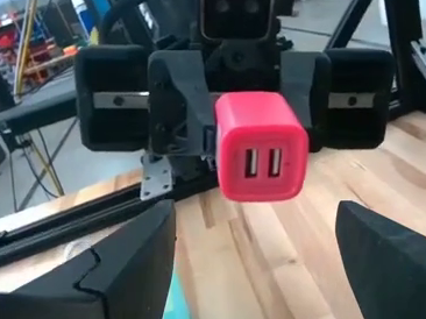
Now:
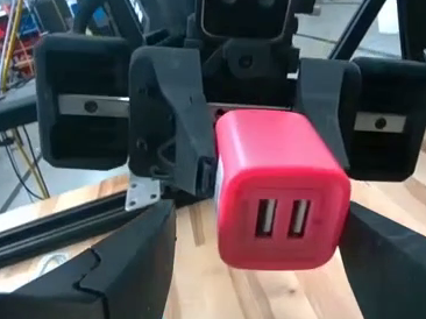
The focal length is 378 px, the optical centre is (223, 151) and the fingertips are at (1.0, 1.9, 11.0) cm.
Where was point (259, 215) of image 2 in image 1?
[247, 161]
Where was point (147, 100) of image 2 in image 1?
[163, 93]
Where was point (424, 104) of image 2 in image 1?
[387, 83]
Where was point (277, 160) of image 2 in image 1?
[256, 121]
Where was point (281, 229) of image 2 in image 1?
[262, 171]
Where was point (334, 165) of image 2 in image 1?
[296, 123]
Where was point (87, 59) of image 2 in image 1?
[114, 64]
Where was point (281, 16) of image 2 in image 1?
[264, 20]
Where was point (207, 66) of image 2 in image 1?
[209, 63]
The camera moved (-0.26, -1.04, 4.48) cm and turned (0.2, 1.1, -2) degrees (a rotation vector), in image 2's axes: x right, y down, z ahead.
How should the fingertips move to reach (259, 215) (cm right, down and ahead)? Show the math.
Same point in image 1: (247, 161)
Lens distortion: small
Corrected for the turn = (247, 161) rotated by (-0.2, -1.1, 2) degrees = (239, 163)
Parallax in y = 163 − 215 = -52 px
Pixels from centre = 163 − 151 = 12 px
Depth = (focal length × move down − pixels from centre × move ahead) / parallax = (378 × (-1.04) − 12 × 4.48) / (-52) = (-393.12 − 53.76) / (-52) = -446.88 / (-52) = 8.6 cm
Right of the camera = (x − centre x) × depth / focal length = (259 − 223) × 8.6 / 378 = 0.8 cm
Down from the camera = (y − centre y) × depth / focal length = (215 − 151) × 8.6 / 378 = 1.5 cm
Offset = (right, down, depth) − fingertips = (0.8, 1.5, 8.6) − (1.0, 1.9, 11.0) = (-0.2, -0.4, -2.4) cm
Would closing now pinch that exact spot? maybe
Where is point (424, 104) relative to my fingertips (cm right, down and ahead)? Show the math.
Same point in image 1: (387, 83)
Lens distortion: small
Corrected for the turn = (387, 83) rotated by (-0.2, -1.1, 2) degrees = (381, 90)
Parallax in x = 381 − 424 = -43 px
Pixels from centre = 381 − 223 = 158 px
Depth = (focal length × move right − pixels from centre × move ahead) / parallax = (378 × (-0.26) − 158 × 4.48) / (-43) = (-98.28 − 707.84) / (-43) = -806.12 / (-43) = 18.7 cm
Right of the camera = (x − centre x) × depth / focal length = (424 − 223) × 18.7 / 378 = 9.9 cm
Down from the camera = (y − centre y) × depth / focal length = (104 − 151) × 18.7 / 378 = -2.3 cm
Offset = (right, down, depth) − fingertips = (9.9, -2.3, 18.7) − (1.0, 1.9, 11.0) = (8.9, -4.2, 7.7) cm
Would closing now pinch that exact spot? no
